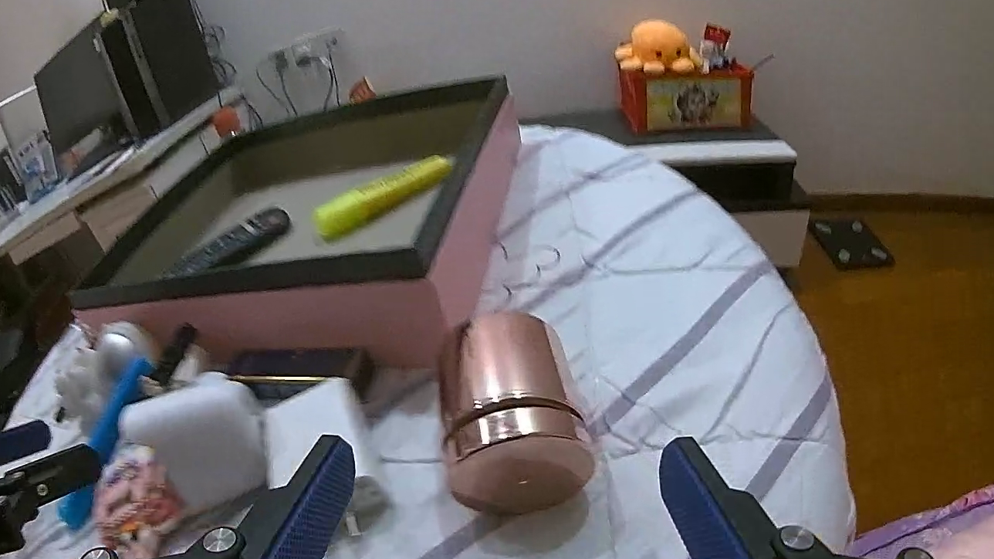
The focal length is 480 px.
(1) If a tool sweeps the copper canister leftward in the camera image, does the copper canister get closer to the black remote?
Solution: yes
(2) If you edit the photo so the black remote and the copper canister trade places, would the black remote then be on the right or left of the copper canister?
Solution: right
(3) If a photographer sorted just the black remote and the copper canister into near and far layers, would the black remote go in the foreground or the background?
Solution: the background
(4) In a camera coordinate system whose z axis points into the scene, would the black remote sit at a lower z than the copper canister?
Solution: no
(5) After turning the picture upside down, would the black remote end up nearer the top edge than the copper canister?
Solution: no
